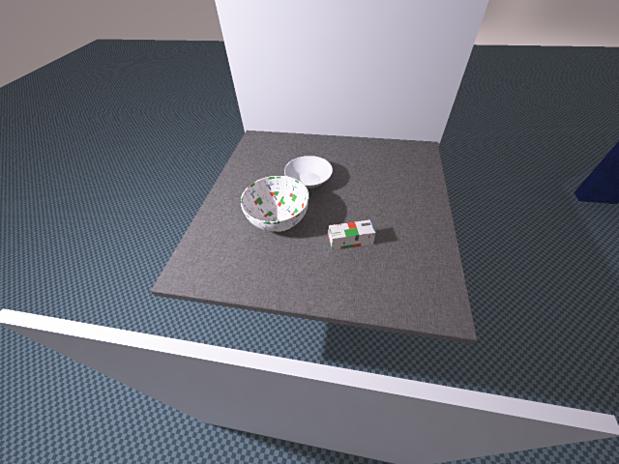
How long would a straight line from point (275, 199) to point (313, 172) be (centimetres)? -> 21.2
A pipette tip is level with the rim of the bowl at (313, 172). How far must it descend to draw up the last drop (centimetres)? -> 4.6
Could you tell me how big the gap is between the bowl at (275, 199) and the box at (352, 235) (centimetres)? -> 8.3
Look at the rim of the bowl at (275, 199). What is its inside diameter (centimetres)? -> 20.5
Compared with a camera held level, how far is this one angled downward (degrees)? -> 49
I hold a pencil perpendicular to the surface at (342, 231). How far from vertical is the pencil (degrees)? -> 1
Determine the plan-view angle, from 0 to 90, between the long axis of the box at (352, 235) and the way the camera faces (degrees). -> 84
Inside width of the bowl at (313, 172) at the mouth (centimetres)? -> 17.0
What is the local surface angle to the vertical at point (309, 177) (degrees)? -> 89
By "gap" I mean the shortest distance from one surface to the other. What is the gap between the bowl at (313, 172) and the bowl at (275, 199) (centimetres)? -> 3.1
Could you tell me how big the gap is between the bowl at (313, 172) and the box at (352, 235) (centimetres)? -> 19.5
